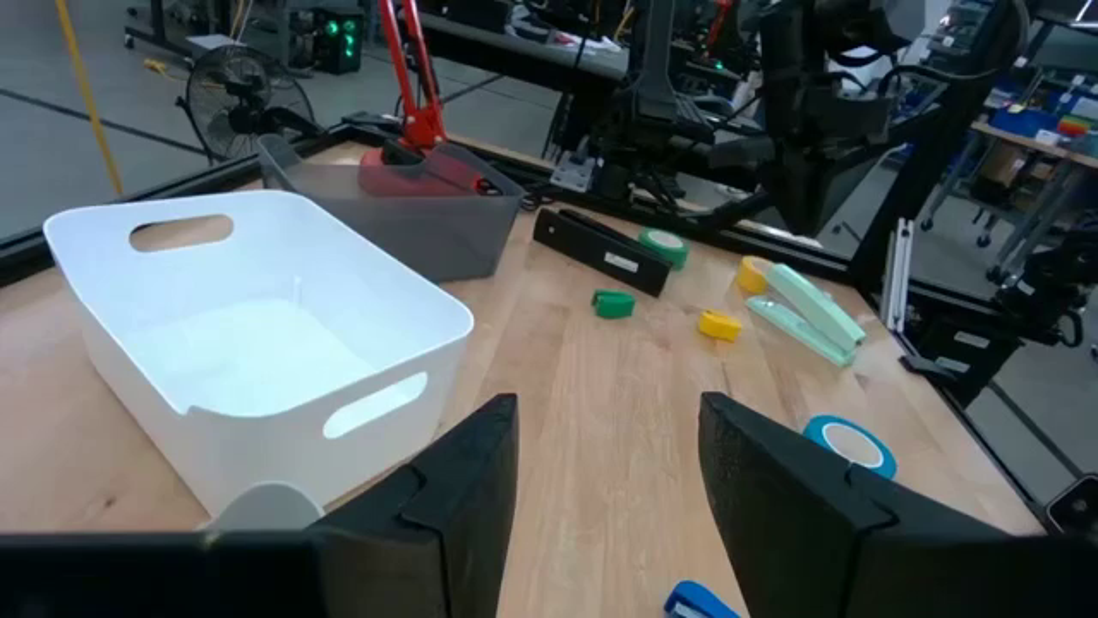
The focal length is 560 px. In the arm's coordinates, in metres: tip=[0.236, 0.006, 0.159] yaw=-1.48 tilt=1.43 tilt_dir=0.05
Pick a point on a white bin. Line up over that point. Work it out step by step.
White bin: pixel (277, 342)
Going straight down, the gripper lands: below the image
Offset right in the image ≈ -0.158 m
Offset up in the image ≈ 0.227 m
Image right, in the arm's axes = (cos(yaw), sin(yaw)) = (cos(-1.48), sin(-1.48)) = (0.091, -0.996)
Image up, in the arm's axes = (-sin(yaw), cos(yaw)) = (0.996, 0.091)
Move = offset right × image right + offset up × image up = -0.158 × (0.091, -0.996) + 0.227 × (0.996, 0.091) = (0.212, 0.178) m
Goal = tip + move = (0.236, 0.006) + (0.212, 0.178) = (0.448, 0.184) m
Distance to move = √(0.212² + 0.178²) = 0.277 m
Lined up already (within 0.02 m)? 0.277 ≥ 0.02, so no
